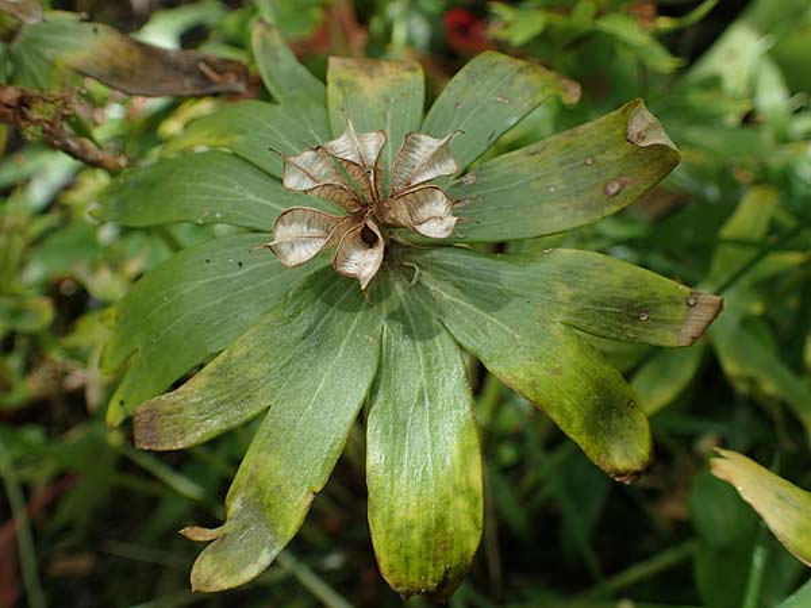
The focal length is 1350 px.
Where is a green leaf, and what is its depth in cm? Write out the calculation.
Position in the image: (421, 454)
Edges: (399, 276), (431, 595)
Size in pixels = sqrt((431 - 399)**2 + (595 - 276)**2) = 321 px
Real size ~ 4.0 cm
Depth = focal length * real size / size in pixels = 1350 * 4.0 / 321 = 16.8 cm
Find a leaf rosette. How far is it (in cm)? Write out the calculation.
Position in the image: (398, 304)
Edges: (111, 407), (673, 164)
Size in pixels = sqrt((673 - 111)**2 + (407 - 164)**2) = 612 px
Real size ~ 8.1 cm
Depth = focal length * real size / size in pixels = 1350 * 8.1 / 612 = 17.9 cm
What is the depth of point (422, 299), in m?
0.183
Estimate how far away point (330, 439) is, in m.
0.173
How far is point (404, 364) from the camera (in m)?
0.178
